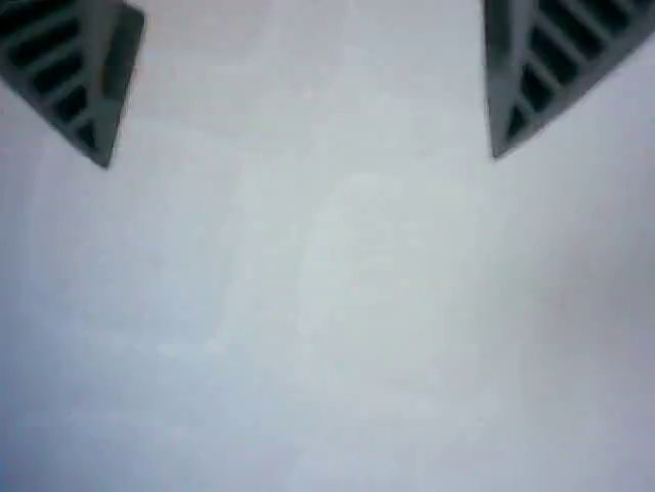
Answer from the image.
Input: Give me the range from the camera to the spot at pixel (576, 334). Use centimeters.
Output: 23.7 cm.
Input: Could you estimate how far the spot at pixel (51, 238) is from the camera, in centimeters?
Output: 23.3 cm.
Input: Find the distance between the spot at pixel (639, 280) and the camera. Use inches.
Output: 9.6 in.
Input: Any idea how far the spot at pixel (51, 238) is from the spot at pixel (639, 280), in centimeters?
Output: 30.2 cm.
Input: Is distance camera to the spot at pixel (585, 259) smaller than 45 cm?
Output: Yes.
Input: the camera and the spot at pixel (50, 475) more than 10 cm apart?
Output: Yes.
